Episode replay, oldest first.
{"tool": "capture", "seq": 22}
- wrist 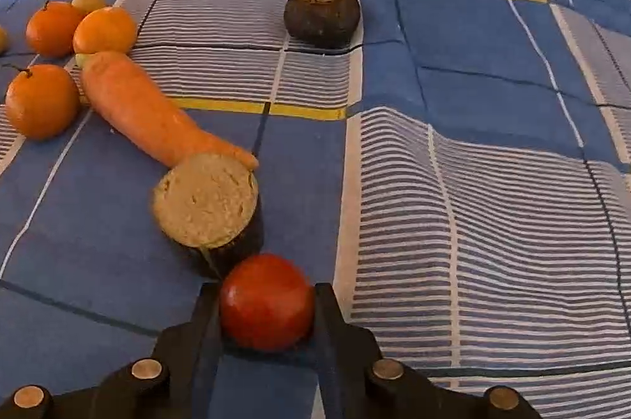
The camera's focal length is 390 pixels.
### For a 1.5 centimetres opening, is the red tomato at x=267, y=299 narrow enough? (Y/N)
N

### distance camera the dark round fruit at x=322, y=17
The dark round fruit at x=322, y=17 sits about 19.2 centimetres away.

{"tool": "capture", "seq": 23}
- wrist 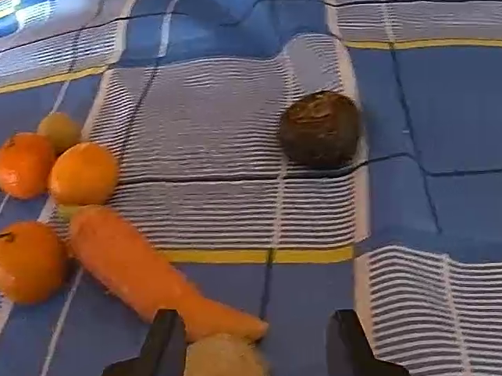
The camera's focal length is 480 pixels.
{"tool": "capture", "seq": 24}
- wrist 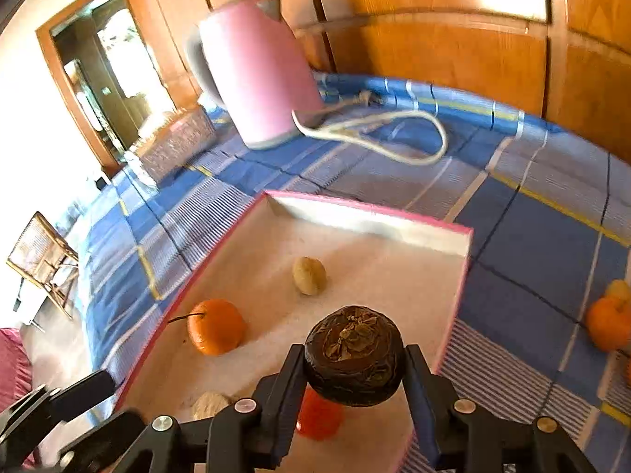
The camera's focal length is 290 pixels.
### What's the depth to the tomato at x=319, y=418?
That's 13.5 centimetres.

